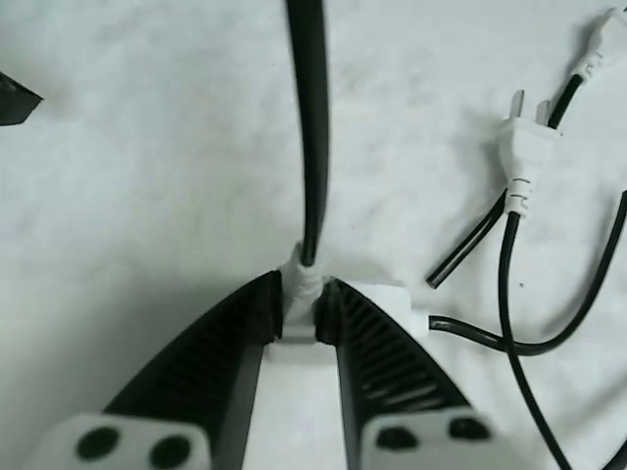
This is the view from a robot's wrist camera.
Question: What's the depth of pixel (380, 351) in this frame?
Answer: 10.1 cm

Question: How far away does pixel (385, 181) sit from the point where this was shot?
Answer: 16.3 cm

Question: How far away does pixel (272, 324) sit from the point where this was shot?
Answer: 12.1 cm

Question: How much farther from the viewer is pixel (327, 424) than pixel (468, 447)?
Answer: 6.9 cm

Question: Taking 30 cm as the threshold, is pixel (327, 436) beyond it from the camera? (yes/no)
Answer: No

